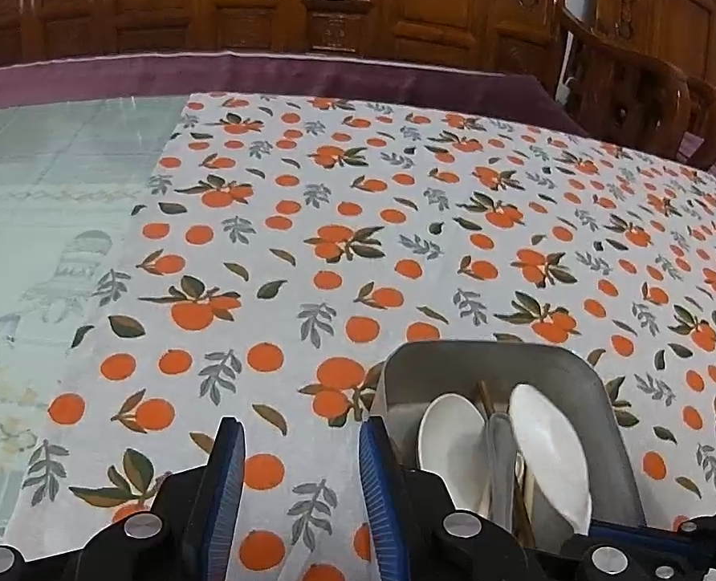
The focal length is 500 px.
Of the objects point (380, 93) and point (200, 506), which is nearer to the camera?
point (200, 506)

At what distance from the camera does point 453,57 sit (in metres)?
1.14

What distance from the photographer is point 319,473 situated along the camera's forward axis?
0.781ft

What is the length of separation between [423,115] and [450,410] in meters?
0.45

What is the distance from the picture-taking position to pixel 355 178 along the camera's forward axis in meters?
0.46

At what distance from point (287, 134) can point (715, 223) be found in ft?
1.89

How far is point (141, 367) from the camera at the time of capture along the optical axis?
267 millimetres

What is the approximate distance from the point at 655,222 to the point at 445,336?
362 mm

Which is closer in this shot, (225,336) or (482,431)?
(482,431)

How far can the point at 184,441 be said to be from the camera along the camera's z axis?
0.24 metres

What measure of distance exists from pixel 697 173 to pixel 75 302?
88.1cm

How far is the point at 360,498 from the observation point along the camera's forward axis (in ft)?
0.76

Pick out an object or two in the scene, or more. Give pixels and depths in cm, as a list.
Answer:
- tray [482,354]: 24.9 cm
- white rice spoon [550,454]: 16.7 cm

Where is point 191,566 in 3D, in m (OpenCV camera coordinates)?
(-0.027, 0.046, 0.069)

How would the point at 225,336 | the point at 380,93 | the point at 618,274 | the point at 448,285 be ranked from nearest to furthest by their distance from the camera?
the point at 225,336 → the point at 448,285 → the point at 618,274 → the point at 380,93

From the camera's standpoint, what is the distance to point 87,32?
101.3 centimetres

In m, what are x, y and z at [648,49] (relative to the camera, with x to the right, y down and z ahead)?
(0.876, -0.708, 1.146)

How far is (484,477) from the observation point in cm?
22.0
